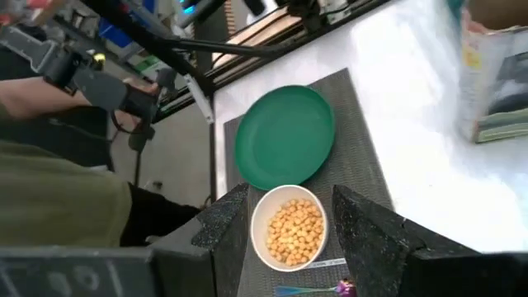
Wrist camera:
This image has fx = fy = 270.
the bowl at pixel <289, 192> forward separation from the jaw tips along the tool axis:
374 mm.
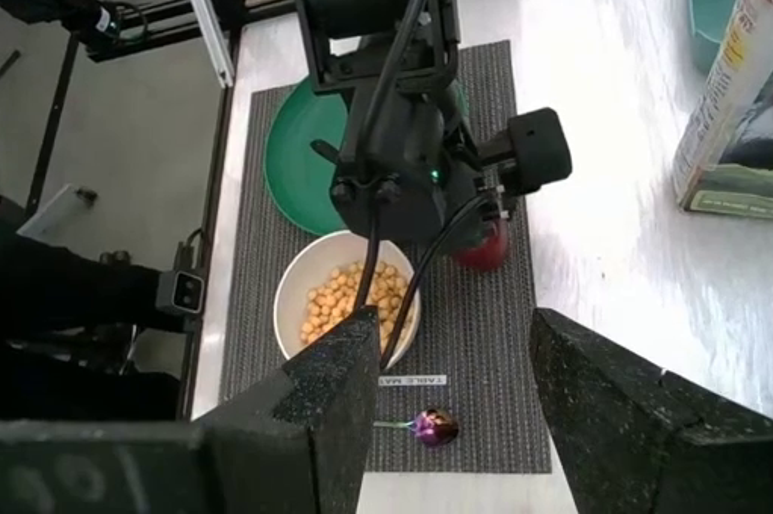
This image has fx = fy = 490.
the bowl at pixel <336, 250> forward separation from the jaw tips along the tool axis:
395 mm.
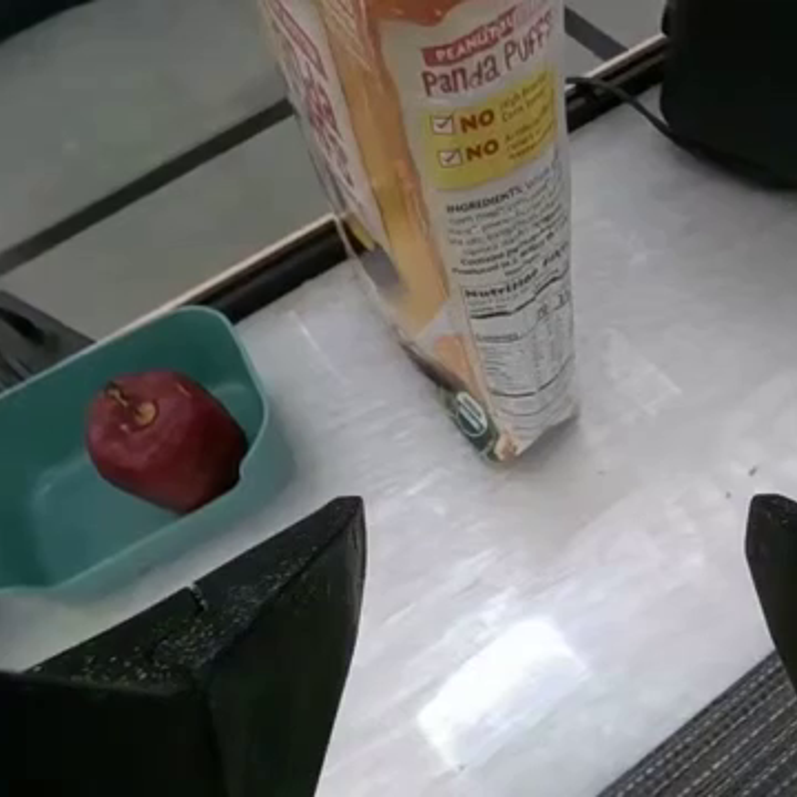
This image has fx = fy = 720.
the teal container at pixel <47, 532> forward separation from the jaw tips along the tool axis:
234 mm.
